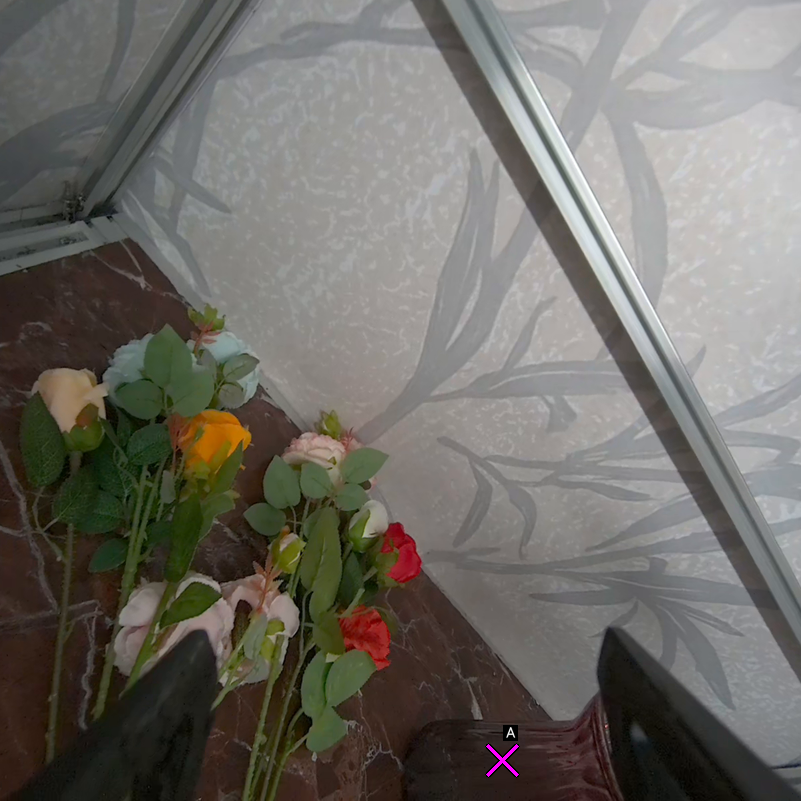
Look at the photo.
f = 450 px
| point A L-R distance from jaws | Right 0.091 meters |
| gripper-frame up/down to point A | Down 0.369 meters |
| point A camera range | 0.407 meters |
